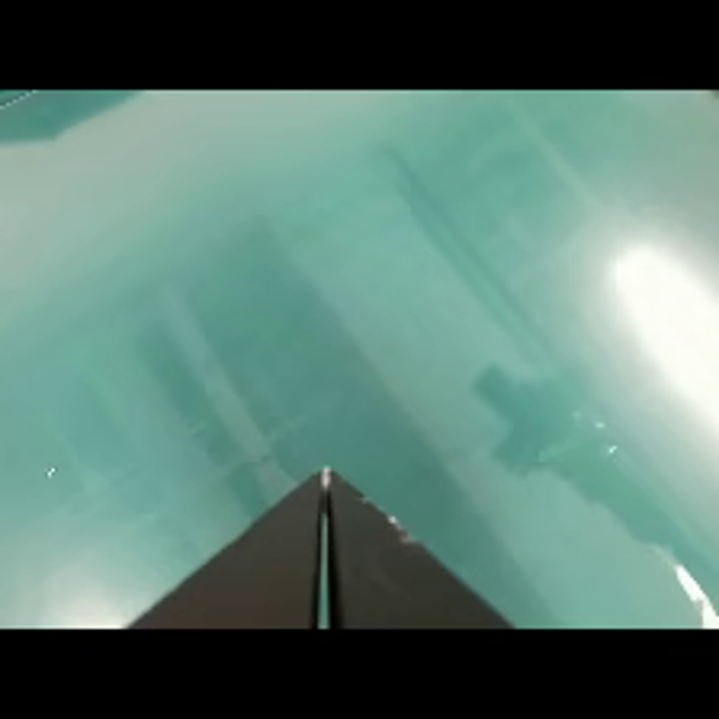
camera range to the spot at (662, 309)	537 millimeters
measured depth of the spot at (312, 422)	502 millimeters
Euclidean the spot at (460, 261)–the spot at (268, 309)	140 millimeters
dist the spot at (643, 239) to the spot at (662, 309)	57 millimeters
measured depth of the spot at (643, 239)	558 millimeters
